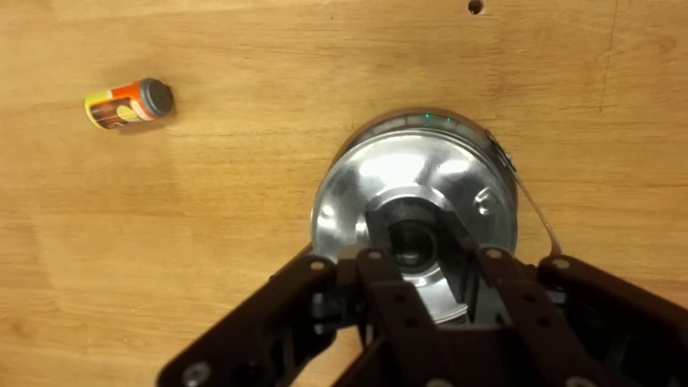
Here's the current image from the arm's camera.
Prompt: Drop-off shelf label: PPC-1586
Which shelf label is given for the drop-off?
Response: The drop-off shelf label is PPC-1586.

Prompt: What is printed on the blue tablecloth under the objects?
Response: There is no blue tablecloth; the objects are on a bare wooden surface.

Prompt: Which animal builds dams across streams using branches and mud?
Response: Beavers build dams across streams using branches and mud.

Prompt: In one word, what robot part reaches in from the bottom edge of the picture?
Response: Gripper

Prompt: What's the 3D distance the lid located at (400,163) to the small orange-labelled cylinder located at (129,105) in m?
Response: 0.211

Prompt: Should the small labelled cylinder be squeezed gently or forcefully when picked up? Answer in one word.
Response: Gently

